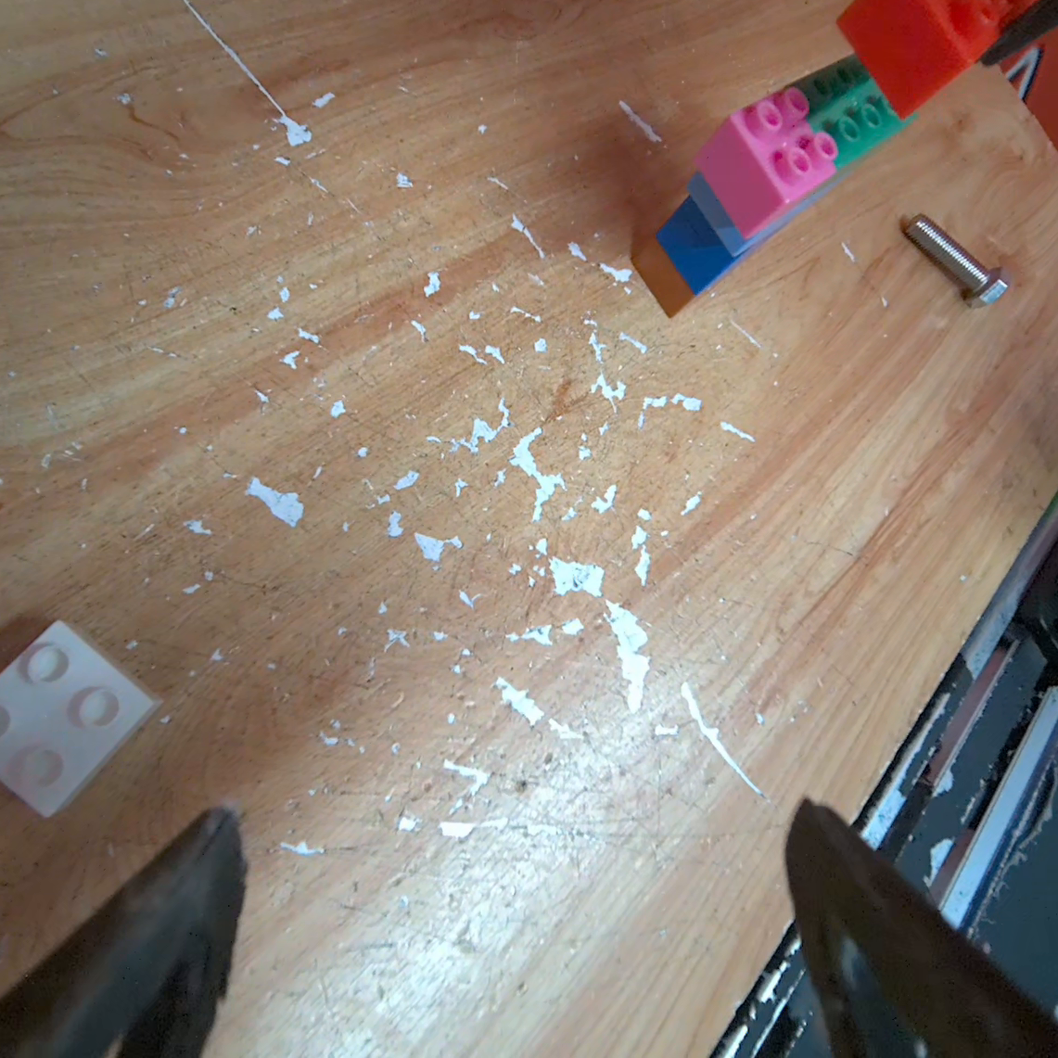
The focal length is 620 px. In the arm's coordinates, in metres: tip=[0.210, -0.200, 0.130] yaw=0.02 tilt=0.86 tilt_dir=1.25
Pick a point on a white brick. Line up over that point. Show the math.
White brick: pixel (47, 715)
Spot straight below the gripper: (376, 770)
Error right in the image ≈ -0.087 m
Error up in the image ≈ 0.016 m
Image right, in the arm's axes = (cos(yaw), sin(yaw)) = (cos(0.02), sin(0.02)) = (1.000, 0.020)
Image up, in the arm's axes = (-sin(yaw), cos(yaw)) = (-0.020, 1.000)
Move = error right * image right + error up * image up = -0.087 * (1.000, 0.020) + 0.016 * (-0.020, 1.000) = (-0.087, 0.014) m
Target = tip + move = (0.210, -0.200) + (-0.087, 0.014) = (0.123, -0.186) m
Length of the move = sqrt((-0.087)^2 + 0.014^2) = 0.088 m
Lined up before moving (within 0.02 m)? 0.088 >= 0.02, so no
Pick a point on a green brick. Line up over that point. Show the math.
Green brick: pixel (849, 120)
Spot straight below the gripper: (376, 770)
Error right in the image ≈ 0.128 m
Error up in the image ≈ 0.193 m
Image right, in the arm's axes = (cos(yaw), sin(yaw)) = (cos(0.02), sin(0.02)) = (1.000, 0.020)
Image up, in the arm's axes = (-sin(yaw), cos(yaw)) = (-0.020, 1.000)
Move = error right * image right + error up * image up = 0.128 * (1.000, 0.020) + 0.193 * (-0.020, 1.000) = (0.124, 0.196) m
Target = tip + move = (0.210, -0.200) + (0.124, 0.196) = (0.334, -0.004) m
Length of the move = sqrt(0.124^2 + 0.196^2) = 0.232 m
Lined up before moving (within 0.02 m)? 0.232 >= 0.02, so no
